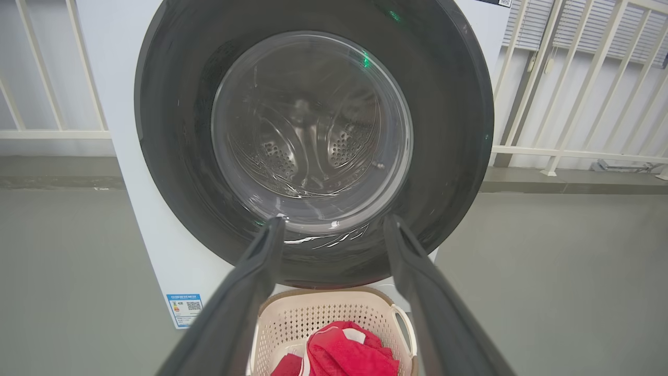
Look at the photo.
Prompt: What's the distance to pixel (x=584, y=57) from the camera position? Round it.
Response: 1.3 meters.

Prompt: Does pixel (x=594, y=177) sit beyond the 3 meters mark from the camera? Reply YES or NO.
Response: NO.

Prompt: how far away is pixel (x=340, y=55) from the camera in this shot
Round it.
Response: 0.4 meters.

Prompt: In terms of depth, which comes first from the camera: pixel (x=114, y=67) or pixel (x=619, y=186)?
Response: Pixel (x=114, y=67).

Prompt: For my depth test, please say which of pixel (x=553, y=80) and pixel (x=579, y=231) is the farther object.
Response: Pixel (x=553, y=80).

